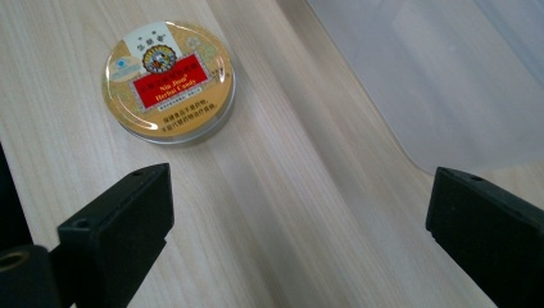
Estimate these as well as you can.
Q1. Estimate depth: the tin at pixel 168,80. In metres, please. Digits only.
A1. 0.150

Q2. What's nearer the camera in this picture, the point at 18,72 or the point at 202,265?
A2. point at 202,265

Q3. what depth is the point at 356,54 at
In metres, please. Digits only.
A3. 0.182

